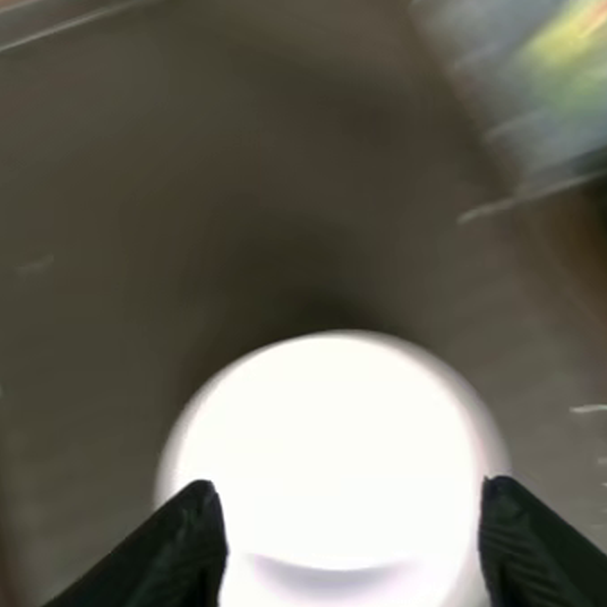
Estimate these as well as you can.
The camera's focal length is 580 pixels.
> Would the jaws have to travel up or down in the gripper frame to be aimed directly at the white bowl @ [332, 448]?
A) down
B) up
A
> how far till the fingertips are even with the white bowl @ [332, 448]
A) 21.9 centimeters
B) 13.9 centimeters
B
